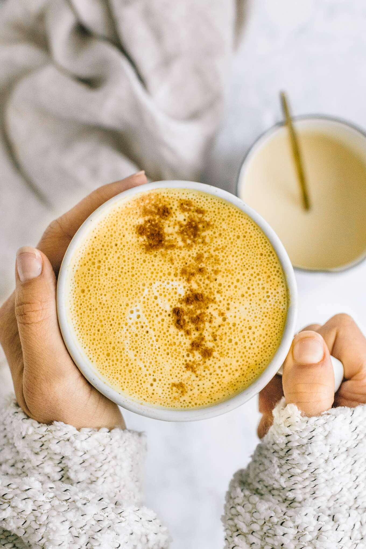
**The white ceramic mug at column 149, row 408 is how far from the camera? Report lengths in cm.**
30.4

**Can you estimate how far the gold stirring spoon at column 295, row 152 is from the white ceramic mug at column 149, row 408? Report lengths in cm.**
19.5

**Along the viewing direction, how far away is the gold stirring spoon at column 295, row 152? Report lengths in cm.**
41.1

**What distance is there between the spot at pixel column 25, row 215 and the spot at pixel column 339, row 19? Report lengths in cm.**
25.4

